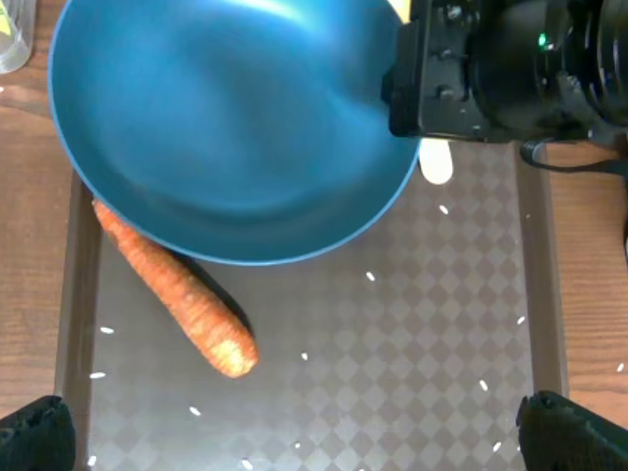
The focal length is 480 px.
(1) For the longest reach from an image edge to the carrot, should the arm enter from the right or left edge?
[A] right
[B] left
Solution: A
(2) To drag the carrot toward the centre of the photo, which way should it be pulled, right or left?
[A] right
[B] left
Solution: A
